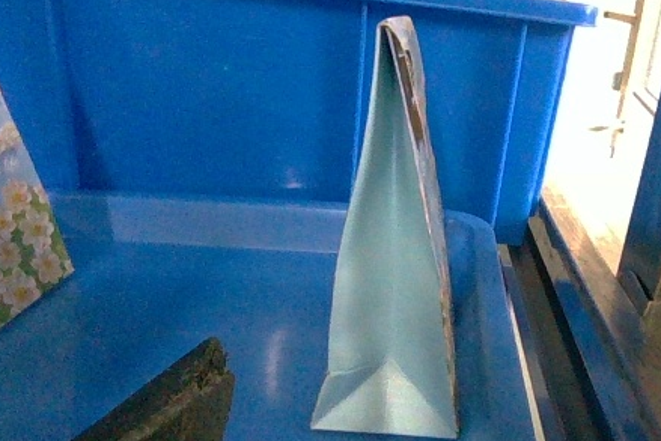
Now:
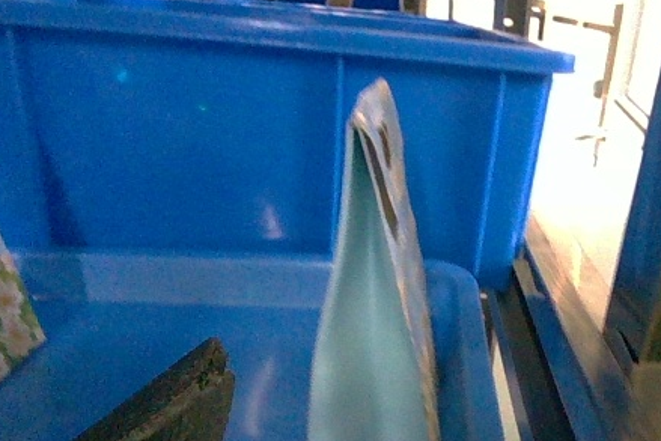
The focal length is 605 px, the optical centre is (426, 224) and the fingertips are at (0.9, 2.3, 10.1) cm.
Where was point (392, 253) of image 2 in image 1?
[416, 162]
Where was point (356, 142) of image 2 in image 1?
[383, 44]
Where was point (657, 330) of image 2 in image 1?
out of view
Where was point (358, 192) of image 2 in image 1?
[384, 100]
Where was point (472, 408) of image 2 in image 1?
[486, 336]
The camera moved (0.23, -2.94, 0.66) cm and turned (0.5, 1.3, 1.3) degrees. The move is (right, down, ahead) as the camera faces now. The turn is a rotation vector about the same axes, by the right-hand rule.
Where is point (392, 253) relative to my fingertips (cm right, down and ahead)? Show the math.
In image 1: (416, 162)
Lens distortion: small
Corrected for the turn = (416, 162) rotated by (-0.5, -1.3, -1.3) degrees = (401, 168)
Disparity in y = 168 − 253 = -85 px
Pixels from centre = 168 − 224 = -56 px
Depth = (focal length × move down − pixels from centre × move ahead) ÷ disparity = (605 × (-2.94) − (-56) × 0.66) ÷ (-85) = (-1778.7 − (-36.96)) ÷ (-85) = -1741.74 ÷ (-85) = 20.5 cm
Right of the camera = (x − centre x) × depth ÷ focal length = (392 − 426) × 20.5 ÷ 605 = -1.2 cm
Down from the camera = (y − centre y) × depth ÷ focal length = (253 − 224) × 20.5 ÷ 605 = 1.0 cm
Offset = (right, down, depth) − fingertips = (-1.2, 1.0, 20.5) − (0.9, 2.3, 10.1) = (-2.1, -1.3, 10.4) cm
Between the fingers? no
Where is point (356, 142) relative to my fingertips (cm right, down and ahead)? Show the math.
In image 1: (383, 44)
Lens distortion: small
Corrected for the turn = (383, 44) rotated by (-0.5, -1.3, -1.3) degrees = (365, 51)
Disparity in y = 51 − 142 = -91 px
Pixels from centre = 51 − 224 = -173 px
Depth = (focal length × move down − pixels from centre × move ahead) ÷ disparity = (605 × (-2.94) − (-173) × 0.66) ÷ (-91) = (-1778.7 − (-114.18)) ÷ (-91) = -1664.52 ÷ (-91) = 18.3 cm
Right of the camera = (x − centre x) × depth ÷ focal length = (356 − 426) × 18.3 ÷ 605 = -2.1 cm
Down from the camera = (y − centre y) × depth ÷ focal length = (142 − 224) × 18.3 ÷ 605 = -2.5 cm
Offset = (right, down, depth) − fingertips = (-2.1, -2.5, 18.3) − (0.9, 2.3, 10.1) = (-3.0, -4.8, 8.2) cm
Between the fingers? no
